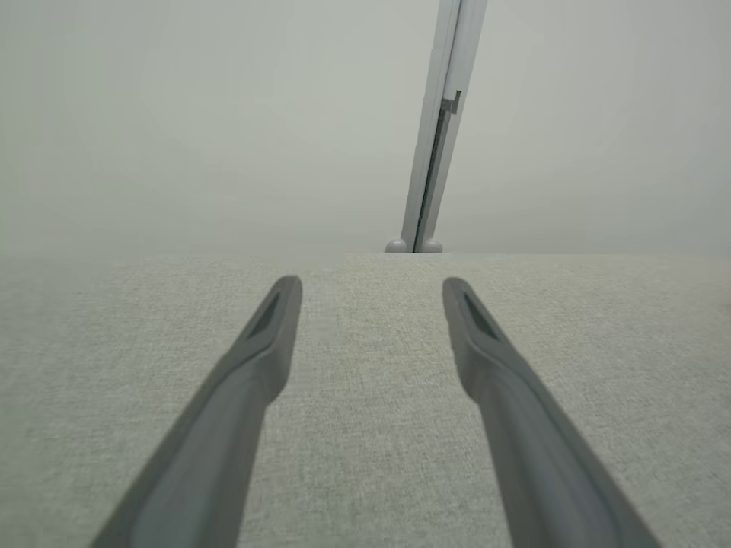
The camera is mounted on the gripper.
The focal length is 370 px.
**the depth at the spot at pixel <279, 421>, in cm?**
19.0 cm

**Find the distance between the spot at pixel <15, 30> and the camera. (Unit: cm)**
44.6 cm

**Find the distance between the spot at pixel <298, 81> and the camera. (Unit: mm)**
527 mm

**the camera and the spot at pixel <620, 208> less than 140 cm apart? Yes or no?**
yes

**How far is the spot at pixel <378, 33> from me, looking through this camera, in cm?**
51.0 cm

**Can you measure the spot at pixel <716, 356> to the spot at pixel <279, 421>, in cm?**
31.6 cm

